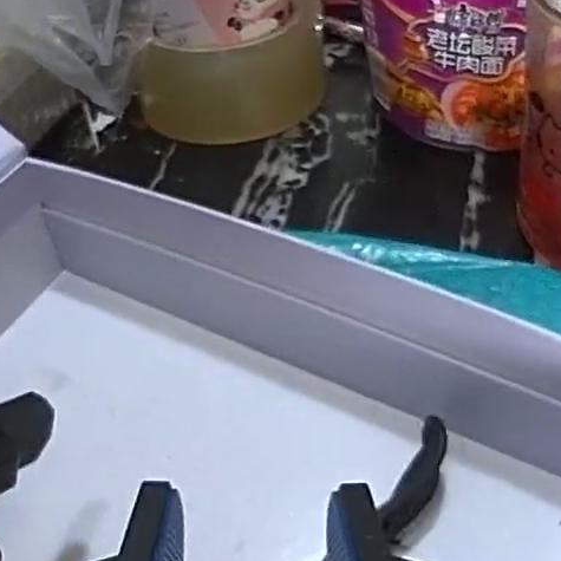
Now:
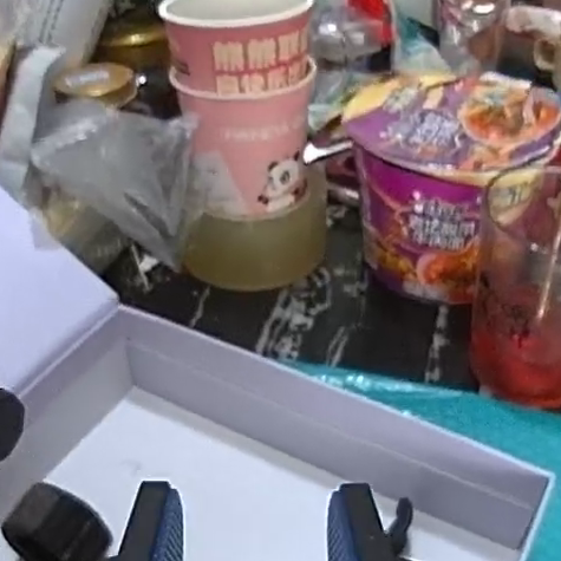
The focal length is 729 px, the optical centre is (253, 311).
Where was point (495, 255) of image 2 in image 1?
[551, 60]
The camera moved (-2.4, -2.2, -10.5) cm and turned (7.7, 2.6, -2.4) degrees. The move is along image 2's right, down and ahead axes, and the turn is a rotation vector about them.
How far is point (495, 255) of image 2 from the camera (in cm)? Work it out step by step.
Same point in image 1: (551, 60)
Lens distortion: too large to triangulate
Depth ≈ 33.1 cm
